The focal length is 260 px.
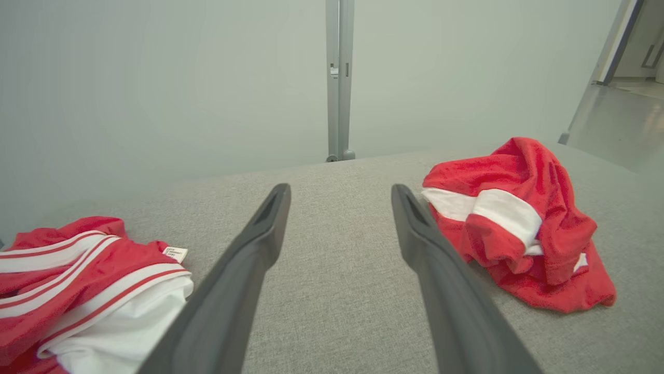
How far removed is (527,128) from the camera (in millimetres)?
880

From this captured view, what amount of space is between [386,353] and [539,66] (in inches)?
38.25

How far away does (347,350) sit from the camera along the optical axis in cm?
18.5

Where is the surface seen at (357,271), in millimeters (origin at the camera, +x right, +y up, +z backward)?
(24, -89, -242)

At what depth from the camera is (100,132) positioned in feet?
1.81

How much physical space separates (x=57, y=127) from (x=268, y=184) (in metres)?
0.55

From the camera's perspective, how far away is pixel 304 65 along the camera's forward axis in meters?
0.61

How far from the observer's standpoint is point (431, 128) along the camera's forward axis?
31.30 inches

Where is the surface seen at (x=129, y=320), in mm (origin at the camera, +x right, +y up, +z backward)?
(-138, -96, -164)

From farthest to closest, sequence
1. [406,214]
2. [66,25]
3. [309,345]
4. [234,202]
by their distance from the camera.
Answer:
[66,25], [234,202], [309,345], [406,214]

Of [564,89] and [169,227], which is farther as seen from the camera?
[564,89]

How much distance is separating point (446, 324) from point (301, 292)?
0.598 feet

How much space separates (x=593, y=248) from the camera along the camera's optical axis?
0.23m

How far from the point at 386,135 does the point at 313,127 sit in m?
0.23

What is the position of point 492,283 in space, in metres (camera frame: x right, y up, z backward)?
(0.149, -0.098, -0.232)

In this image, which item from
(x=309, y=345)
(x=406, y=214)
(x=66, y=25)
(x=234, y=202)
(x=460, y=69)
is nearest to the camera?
(x=406, y=214)

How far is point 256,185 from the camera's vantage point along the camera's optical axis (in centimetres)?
37.3

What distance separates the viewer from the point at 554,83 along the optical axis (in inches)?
31.88

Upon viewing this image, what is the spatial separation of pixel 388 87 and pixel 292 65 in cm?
26.6

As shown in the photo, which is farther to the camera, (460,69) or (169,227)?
(460,69)

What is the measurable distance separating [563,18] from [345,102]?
0.70 metres

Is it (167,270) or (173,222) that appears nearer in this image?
(167,270)

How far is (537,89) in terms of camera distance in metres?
0.81
